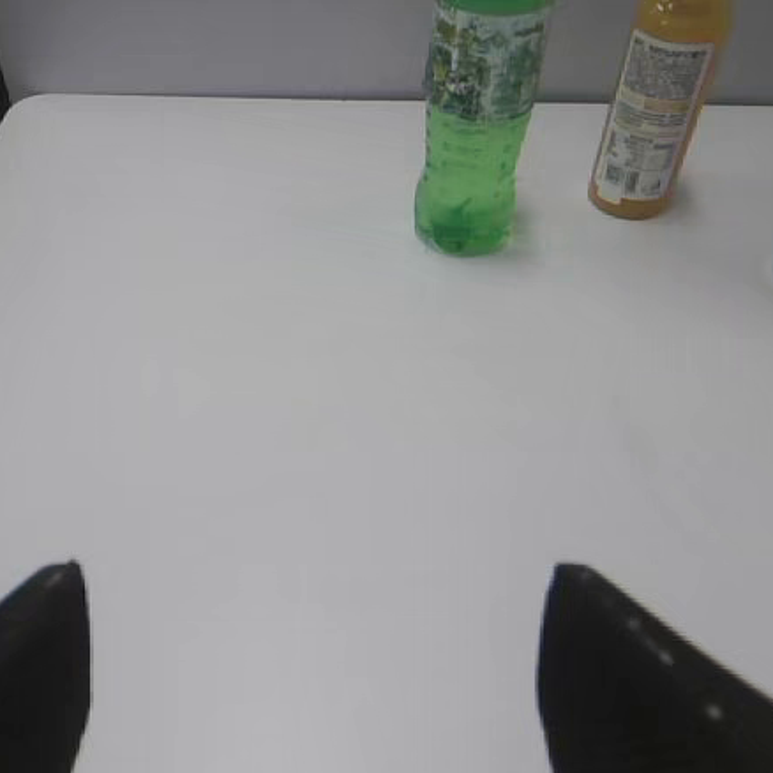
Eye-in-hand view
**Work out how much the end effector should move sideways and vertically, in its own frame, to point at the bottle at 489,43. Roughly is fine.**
You'd move 10 cm to the right and 9 cm up.

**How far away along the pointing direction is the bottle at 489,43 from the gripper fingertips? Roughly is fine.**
The bottle at 489,43: 39 cm.

